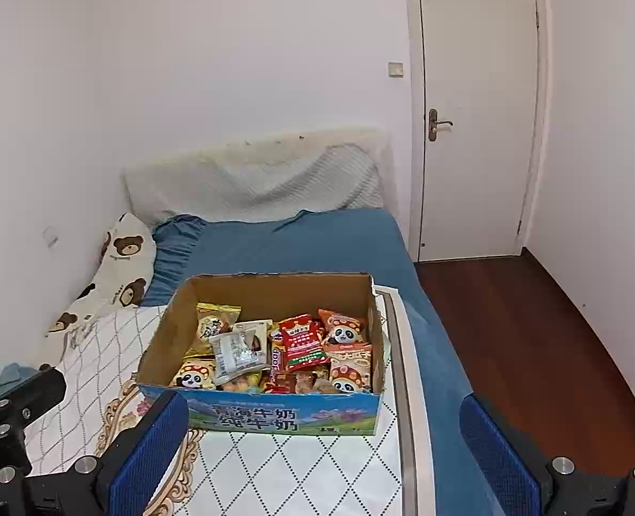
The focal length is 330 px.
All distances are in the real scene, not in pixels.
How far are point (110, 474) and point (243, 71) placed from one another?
158.1 centimetres

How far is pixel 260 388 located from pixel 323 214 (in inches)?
49.08

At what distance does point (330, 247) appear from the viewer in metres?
1.373

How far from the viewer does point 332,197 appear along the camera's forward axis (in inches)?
63.41

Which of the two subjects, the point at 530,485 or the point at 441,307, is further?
the point at 441,307

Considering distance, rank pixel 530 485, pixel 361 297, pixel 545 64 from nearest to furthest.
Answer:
pixel 530 485
pixel 361 297
pixel 545 64

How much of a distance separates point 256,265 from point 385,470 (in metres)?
1.046

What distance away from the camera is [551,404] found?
108.0 cm

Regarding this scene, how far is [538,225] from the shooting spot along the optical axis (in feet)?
5.743

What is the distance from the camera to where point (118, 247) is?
1268mm

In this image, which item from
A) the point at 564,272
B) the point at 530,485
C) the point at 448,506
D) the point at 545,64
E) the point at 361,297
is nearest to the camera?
the point at 530,485

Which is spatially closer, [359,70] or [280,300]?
[280,300]

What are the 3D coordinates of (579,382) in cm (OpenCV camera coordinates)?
(124.7, 54.3, 113.6)

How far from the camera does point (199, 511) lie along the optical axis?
305 mm

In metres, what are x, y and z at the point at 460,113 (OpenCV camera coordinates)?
(0.705, -0.746, 1.462)

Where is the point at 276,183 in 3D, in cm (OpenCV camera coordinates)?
(-19.5, -35.8, 156.1)

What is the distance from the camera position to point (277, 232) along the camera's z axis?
1.499 meters

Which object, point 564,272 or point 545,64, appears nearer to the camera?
point 545,64

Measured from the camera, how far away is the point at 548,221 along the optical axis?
1636mm

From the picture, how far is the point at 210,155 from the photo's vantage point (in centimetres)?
149.5

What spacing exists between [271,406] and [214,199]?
139.6 cm

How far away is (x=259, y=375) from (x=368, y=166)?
1306mm

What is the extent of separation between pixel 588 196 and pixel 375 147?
3.657 feet
